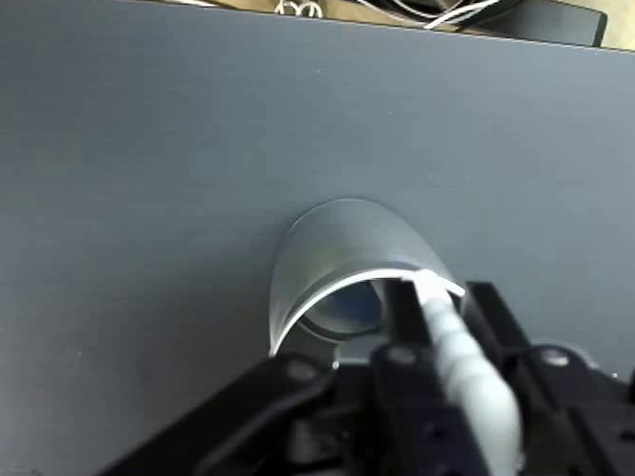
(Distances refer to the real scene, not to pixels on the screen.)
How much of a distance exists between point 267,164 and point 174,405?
0.176 meters

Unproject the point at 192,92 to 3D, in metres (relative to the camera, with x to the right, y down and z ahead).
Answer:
(-0.078, -0.091, 0.440)

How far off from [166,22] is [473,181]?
21.6 centimetres

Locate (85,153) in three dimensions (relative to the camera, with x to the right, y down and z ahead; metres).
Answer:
(-0.147, -0.054, 0.446)

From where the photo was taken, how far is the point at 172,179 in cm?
44.9

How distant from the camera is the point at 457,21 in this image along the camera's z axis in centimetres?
116.8

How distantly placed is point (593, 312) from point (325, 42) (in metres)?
0.248

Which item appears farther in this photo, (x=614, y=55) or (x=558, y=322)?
(x=558, y=322)

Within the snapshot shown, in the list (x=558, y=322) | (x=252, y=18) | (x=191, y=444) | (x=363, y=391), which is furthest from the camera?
(x=558, y=322)

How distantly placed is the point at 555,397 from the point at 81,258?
0.394 m

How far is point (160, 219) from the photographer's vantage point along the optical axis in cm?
45.3

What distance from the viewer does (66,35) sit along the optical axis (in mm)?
434

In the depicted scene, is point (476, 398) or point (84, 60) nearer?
point (476, 398)

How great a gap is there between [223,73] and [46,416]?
10.26 inches

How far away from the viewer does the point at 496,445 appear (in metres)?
0.126

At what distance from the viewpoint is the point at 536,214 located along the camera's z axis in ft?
1.492

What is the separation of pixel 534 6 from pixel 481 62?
0.810 m

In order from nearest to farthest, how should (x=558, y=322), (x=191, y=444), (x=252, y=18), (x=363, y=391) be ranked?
(x=191, y=444) → (x=363, y=391) → (x=252, y=18) → (x=558, y=322)

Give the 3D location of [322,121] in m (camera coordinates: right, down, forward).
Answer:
(0.003, -0.073, 0.444)

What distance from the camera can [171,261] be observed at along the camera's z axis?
458 mm

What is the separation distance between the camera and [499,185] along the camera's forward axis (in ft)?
1.481

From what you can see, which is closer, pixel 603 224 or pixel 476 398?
pixel 476 398

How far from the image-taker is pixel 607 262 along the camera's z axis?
1.511ft
